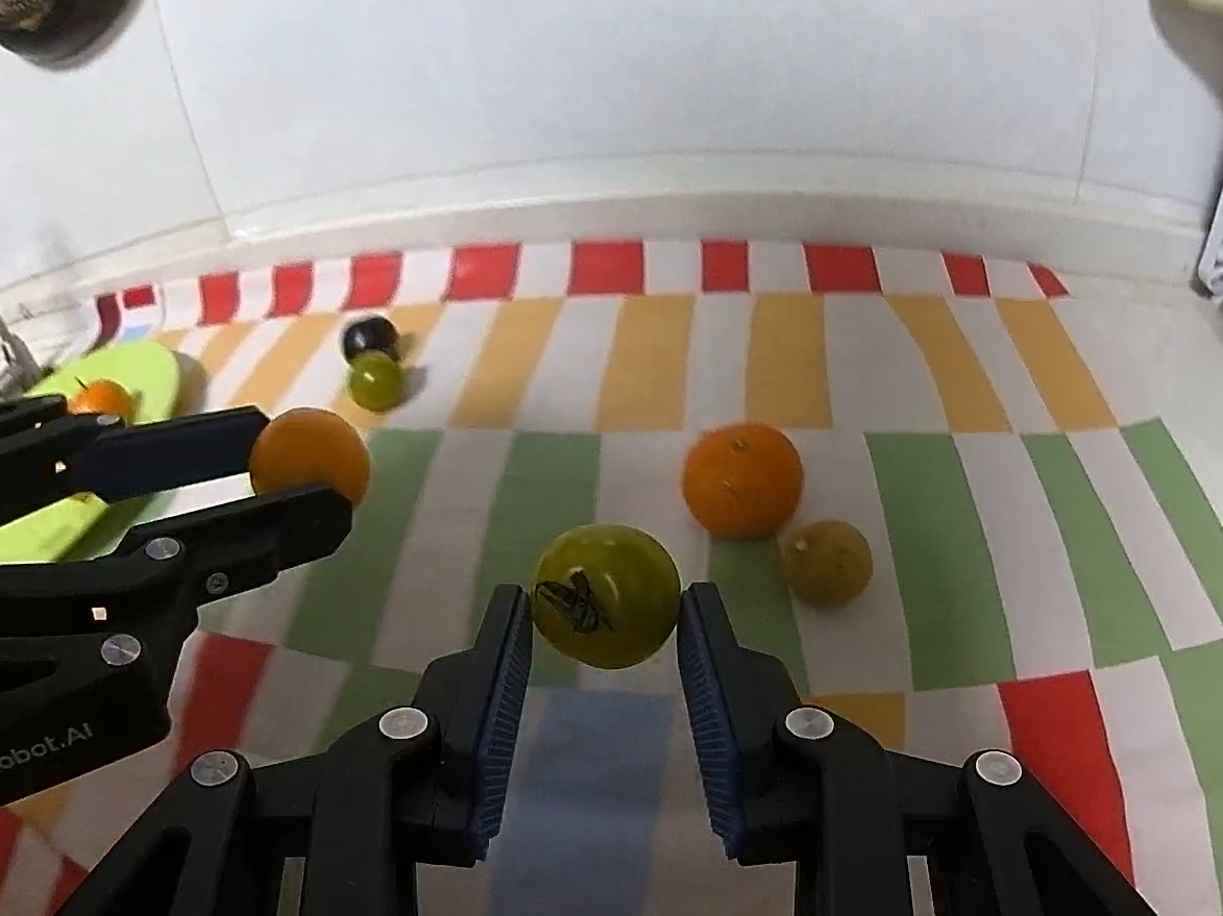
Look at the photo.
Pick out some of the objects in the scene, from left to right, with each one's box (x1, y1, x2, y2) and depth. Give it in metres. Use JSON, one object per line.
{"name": "small black fruit", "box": [342, 315, 400, 364], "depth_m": 0.310}
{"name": "small yellow fruit", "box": [781, 520, 874, 608], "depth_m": 0.184}

